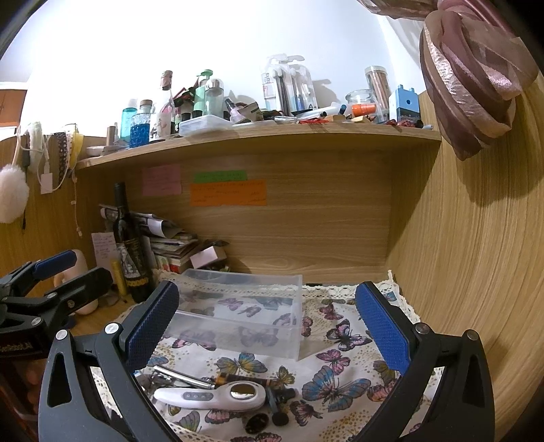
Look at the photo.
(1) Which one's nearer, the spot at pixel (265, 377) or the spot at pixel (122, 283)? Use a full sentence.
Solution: Checking the spot at pixel (265, 377) against the spot at pixel (122, 283), the one with less depth is the spot at pixel (265, 377).
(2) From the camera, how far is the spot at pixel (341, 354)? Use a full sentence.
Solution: From where the picture was taken, the spot at pixel (341, 354) is about 28.0cm away.
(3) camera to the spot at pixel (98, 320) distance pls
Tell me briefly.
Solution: The depth at the spot at pixel (98, 320) is 33.3cm.
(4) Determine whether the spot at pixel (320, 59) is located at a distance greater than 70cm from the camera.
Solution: no
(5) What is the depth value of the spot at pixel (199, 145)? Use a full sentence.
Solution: Seen from the camera, the spot at pixel (199, 145) lies at a depth of 30.4cm.
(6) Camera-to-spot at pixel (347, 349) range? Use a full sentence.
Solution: Measured from the camera, the spot at pixel (347, 349) is 28.9cm away.
